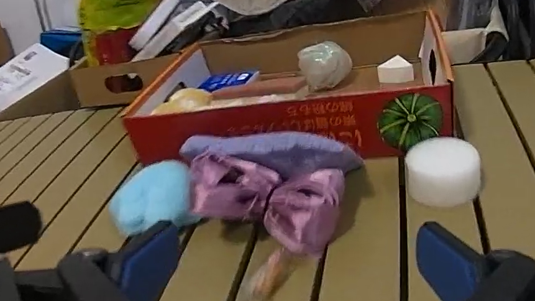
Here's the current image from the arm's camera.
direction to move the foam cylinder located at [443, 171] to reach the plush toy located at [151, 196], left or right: left
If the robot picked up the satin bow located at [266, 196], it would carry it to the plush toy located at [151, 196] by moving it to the left in the frame.
